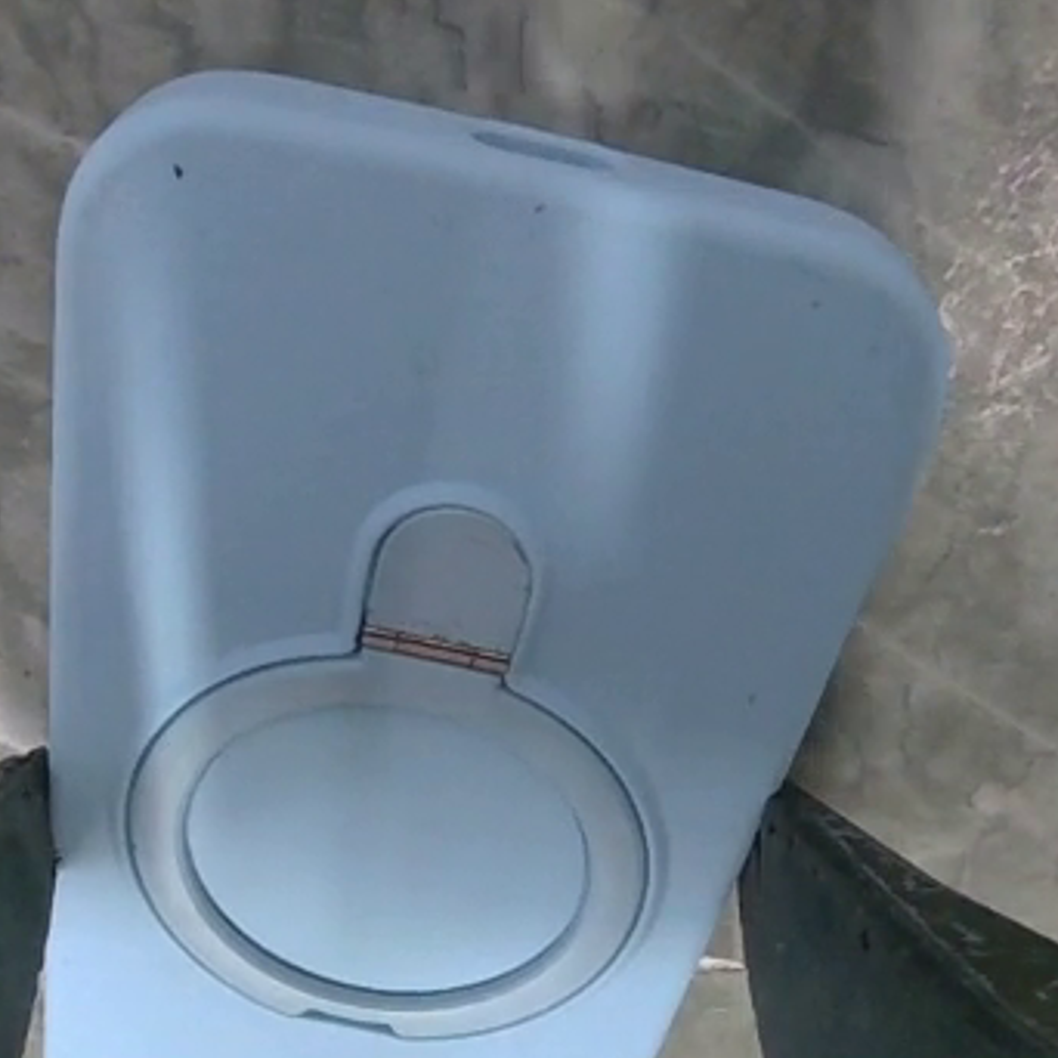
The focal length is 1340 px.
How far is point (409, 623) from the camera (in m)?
0.126
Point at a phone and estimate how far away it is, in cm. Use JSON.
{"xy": [499, 378], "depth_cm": 11.2}
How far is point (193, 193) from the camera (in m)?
0.106
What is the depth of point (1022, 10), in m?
0.103
